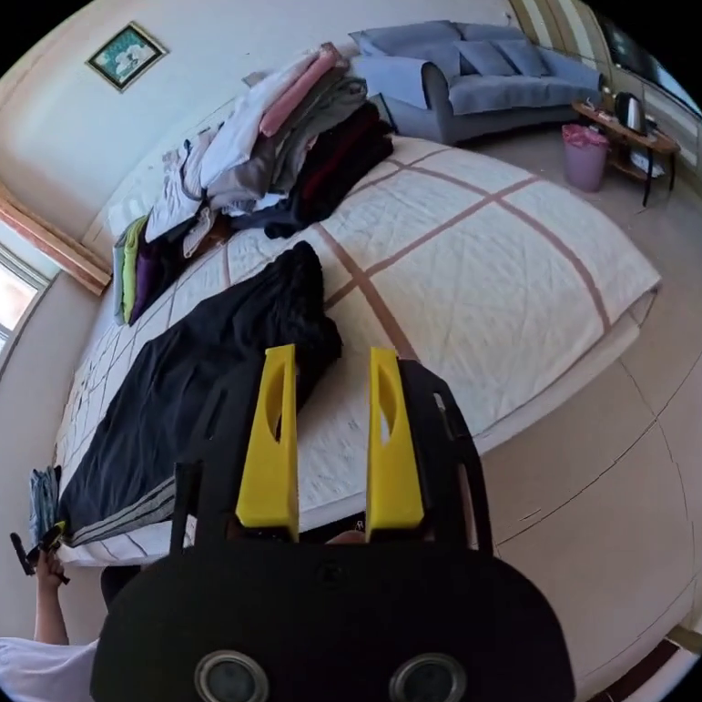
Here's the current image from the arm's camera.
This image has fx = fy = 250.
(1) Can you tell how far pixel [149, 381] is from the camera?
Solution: 323 mm
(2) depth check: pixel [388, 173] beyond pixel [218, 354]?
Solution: Yes
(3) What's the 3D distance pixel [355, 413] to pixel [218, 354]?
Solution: 179 mm
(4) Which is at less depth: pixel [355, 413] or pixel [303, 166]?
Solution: Pixel [355, 413]
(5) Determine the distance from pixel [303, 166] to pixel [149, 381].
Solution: 415 mm
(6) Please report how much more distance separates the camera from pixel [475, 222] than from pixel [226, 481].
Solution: 177 mm
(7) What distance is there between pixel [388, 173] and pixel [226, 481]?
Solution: 475 mm
